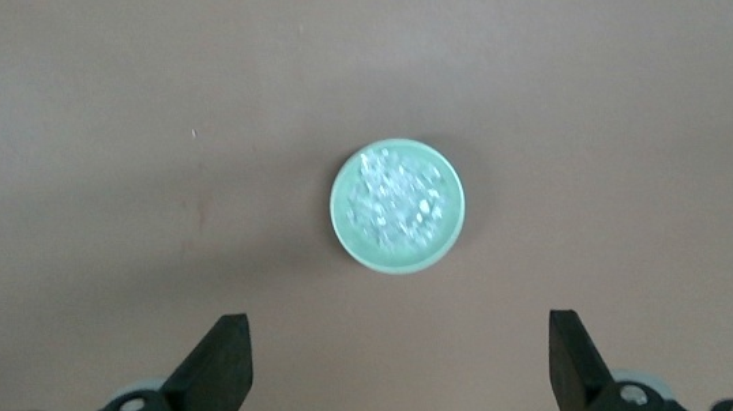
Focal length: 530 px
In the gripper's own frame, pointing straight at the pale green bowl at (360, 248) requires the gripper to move down.
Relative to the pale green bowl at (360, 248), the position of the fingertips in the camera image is lower.
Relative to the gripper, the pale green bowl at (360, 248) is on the left.
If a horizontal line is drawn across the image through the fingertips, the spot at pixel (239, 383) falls below it.
